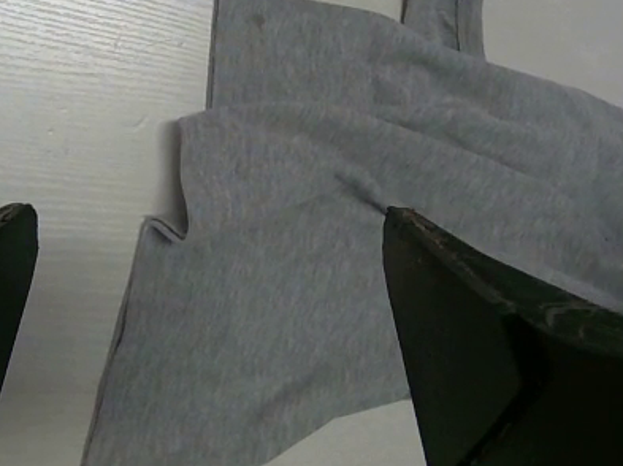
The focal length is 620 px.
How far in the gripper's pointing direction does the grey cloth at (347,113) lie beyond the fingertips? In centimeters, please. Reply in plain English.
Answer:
About 14.2 cm.
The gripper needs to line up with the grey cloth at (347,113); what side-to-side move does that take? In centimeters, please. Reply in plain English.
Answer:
It comes to 6.7 cm to the right.
